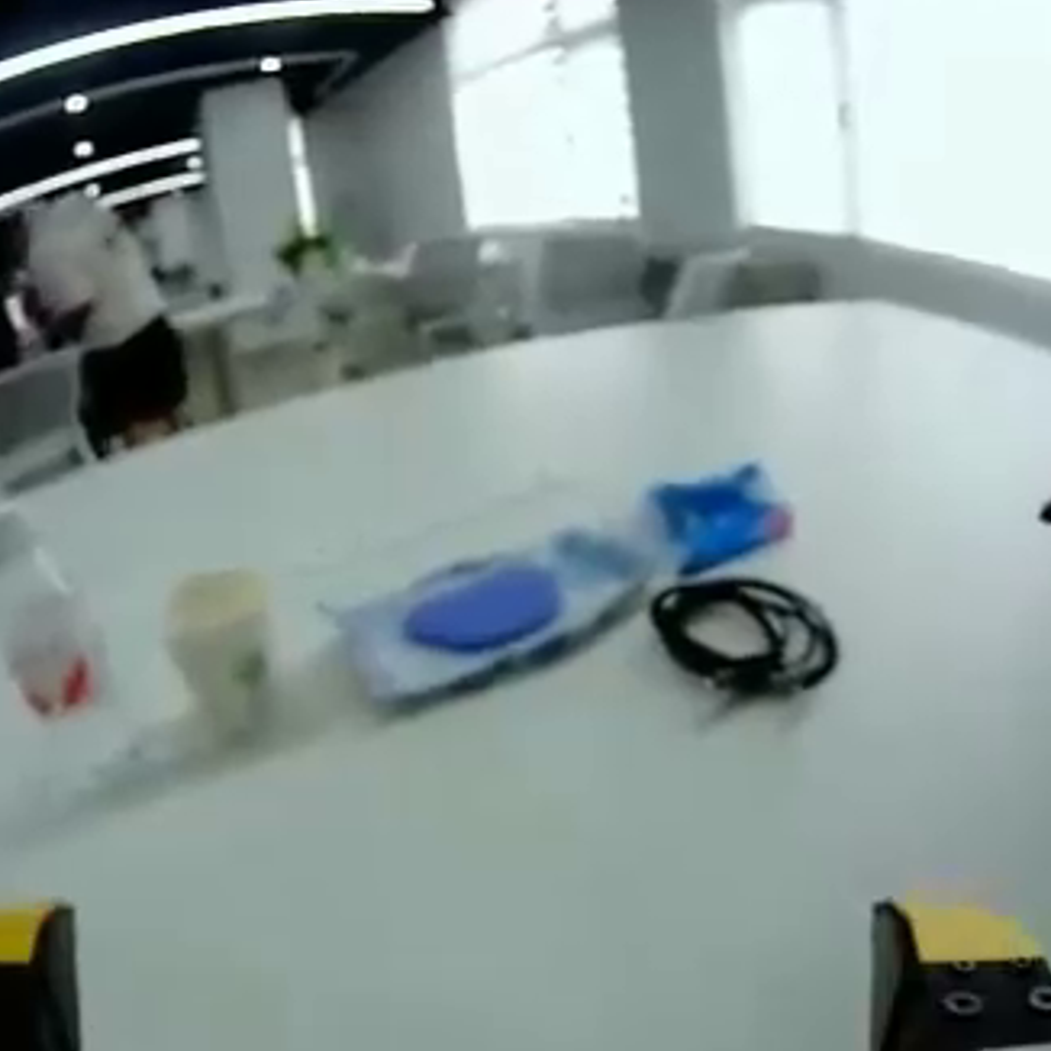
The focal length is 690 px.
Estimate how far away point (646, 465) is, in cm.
65.5
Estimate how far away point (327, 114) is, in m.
5.230
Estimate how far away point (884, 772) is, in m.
0.302
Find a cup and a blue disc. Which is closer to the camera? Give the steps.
Cup: pixel (217, 607), depth ≈ 37.8 cm
Blue disc: pixel (475, 607), depth ≈ 45.6 cm
Compare the depths: 37.8 < 45.6
Closer: cup
